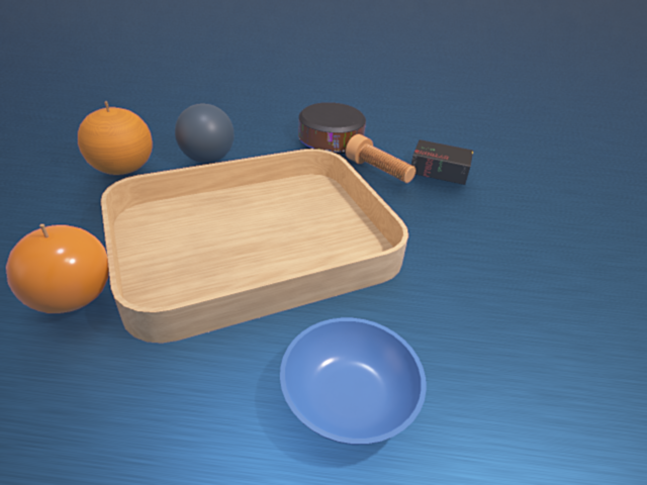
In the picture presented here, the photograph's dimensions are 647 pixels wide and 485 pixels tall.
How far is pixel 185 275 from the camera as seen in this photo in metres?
0.376

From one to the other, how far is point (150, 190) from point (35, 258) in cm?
15.7

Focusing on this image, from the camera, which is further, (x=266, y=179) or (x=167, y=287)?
(x=266, y=179)

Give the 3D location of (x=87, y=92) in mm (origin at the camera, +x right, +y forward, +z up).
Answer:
(-348, 667, 221)

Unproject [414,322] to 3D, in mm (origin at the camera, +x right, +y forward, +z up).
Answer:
(71, 354, -63)

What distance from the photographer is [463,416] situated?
293 millimetres

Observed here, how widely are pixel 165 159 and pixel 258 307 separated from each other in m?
0.274

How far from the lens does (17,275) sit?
12.00 inches

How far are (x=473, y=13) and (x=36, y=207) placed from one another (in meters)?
1.194

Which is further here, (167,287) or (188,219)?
(188,219)

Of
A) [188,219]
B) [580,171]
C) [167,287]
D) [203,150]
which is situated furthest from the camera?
[580,171]

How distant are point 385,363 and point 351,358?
24 mm

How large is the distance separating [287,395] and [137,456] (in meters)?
0.092

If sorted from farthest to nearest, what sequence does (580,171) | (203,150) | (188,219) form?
(580,171), (203,150), (188,219)

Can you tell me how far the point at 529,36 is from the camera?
1063 mm

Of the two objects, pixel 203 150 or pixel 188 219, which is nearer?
pixel 188 219

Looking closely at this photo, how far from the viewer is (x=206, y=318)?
1.071 ft

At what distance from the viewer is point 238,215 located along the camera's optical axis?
0.445m

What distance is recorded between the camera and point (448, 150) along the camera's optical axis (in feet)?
1.743

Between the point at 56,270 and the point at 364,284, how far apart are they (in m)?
0.227

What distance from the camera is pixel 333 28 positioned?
1023 mm

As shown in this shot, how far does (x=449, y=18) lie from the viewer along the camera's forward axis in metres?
1.163

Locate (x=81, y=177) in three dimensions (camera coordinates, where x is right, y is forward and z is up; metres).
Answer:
(-0.261, 0.489, 0.070)
